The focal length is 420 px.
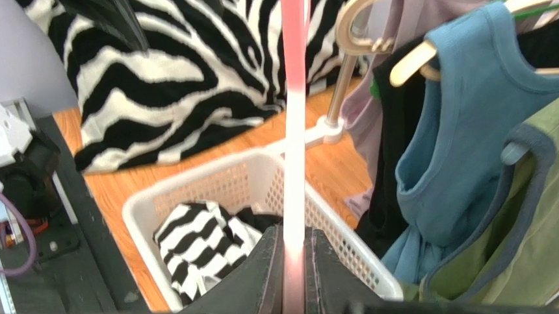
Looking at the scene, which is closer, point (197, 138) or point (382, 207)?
point (382, 207)

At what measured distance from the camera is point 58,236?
2.161 ft

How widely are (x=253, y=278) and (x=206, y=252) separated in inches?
18.79

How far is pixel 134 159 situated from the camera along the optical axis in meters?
0.78

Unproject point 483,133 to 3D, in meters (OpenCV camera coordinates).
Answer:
(0.225, -0.025, 0.457)

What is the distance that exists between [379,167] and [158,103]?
1.397ft

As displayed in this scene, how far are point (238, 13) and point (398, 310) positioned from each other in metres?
0.86

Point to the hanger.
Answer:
(294, 99)

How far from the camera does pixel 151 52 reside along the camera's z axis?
764 mm

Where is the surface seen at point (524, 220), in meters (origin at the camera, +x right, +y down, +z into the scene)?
(0.240, 0.062, 0.396)

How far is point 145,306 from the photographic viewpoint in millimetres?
610

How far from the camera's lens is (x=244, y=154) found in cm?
69.5

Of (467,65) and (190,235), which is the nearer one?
(467,65)

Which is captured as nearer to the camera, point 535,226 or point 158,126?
point 535,226

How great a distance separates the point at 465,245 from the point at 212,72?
552 mm

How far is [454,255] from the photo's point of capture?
47.6cm

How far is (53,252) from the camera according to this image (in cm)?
63.6

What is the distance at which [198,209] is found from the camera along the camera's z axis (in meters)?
0.61
